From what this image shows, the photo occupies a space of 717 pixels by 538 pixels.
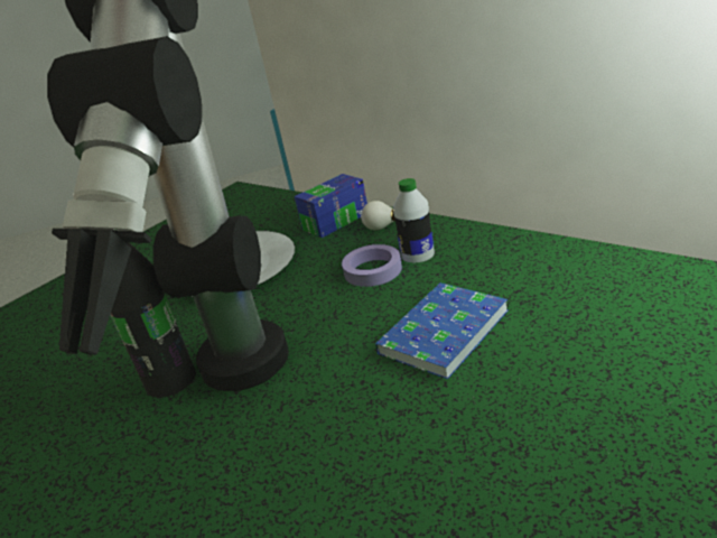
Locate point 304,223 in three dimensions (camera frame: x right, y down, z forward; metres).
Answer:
(-0.113, -0.094, 1.251)

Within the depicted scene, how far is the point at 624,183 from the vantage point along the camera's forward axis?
1151 mm

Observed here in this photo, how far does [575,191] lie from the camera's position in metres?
1.22

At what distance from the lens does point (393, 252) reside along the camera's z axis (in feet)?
3.50

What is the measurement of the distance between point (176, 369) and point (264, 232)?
457mm

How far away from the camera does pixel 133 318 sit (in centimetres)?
79.8

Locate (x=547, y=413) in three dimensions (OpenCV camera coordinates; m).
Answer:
(0.224, 0.171, 0.713)

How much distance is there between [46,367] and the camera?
0.99 meters

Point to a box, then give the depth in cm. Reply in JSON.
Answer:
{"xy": [331, 204], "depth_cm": 121.1}

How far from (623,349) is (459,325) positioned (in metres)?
0.21

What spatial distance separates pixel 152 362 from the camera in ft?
2.74

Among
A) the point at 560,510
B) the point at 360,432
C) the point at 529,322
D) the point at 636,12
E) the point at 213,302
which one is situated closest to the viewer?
the point at 560,510

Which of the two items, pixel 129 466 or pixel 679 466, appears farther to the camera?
pixel 129 466

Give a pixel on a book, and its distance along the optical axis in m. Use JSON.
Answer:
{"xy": [443, 330], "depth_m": 0.854}

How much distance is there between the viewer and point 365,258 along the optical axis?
1.10 metres

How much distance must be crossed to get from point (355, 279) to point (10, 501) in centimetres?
58.0

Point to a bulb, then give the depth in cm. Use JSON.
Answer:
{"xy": [376, 215], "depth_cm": 117.0}

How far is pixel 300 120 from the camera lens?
5.346 ft

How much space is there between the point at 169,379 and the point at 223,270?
206 millimetres

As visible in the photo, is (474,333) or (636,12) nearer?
(474,333)
